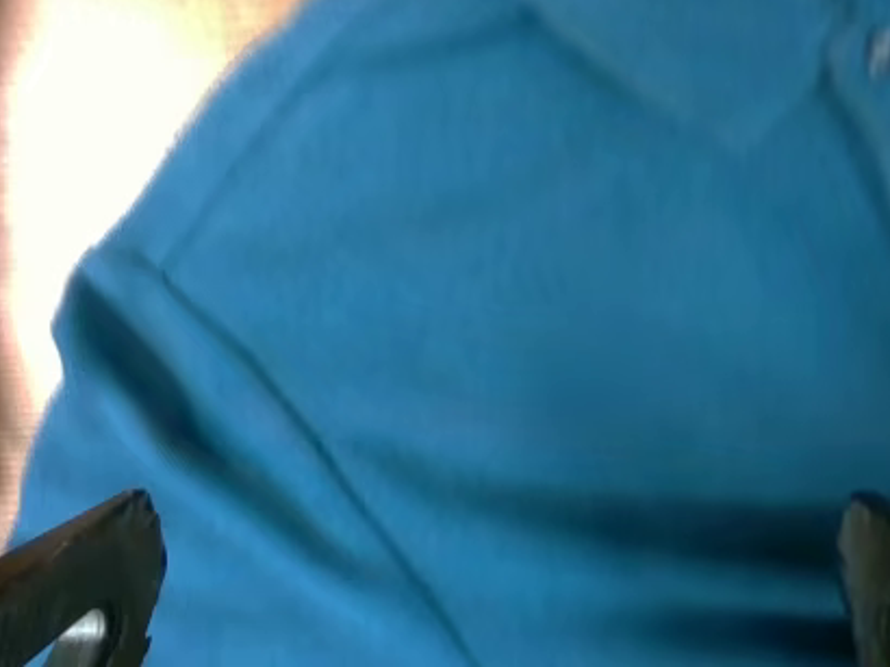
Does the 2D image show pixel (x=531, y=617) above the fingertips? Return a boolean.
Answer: false
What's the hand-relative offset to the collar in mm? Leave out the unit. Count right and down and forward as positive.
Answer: +54, -50, +159
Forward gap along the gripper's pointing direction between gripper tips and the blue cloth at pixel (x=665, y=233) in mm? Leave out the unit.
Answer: 131
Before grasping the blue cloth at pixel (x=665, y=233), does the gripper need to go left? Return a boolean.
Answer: false
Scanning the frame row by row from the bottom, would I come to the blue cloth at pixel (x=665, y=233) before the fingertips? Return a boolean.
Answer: false
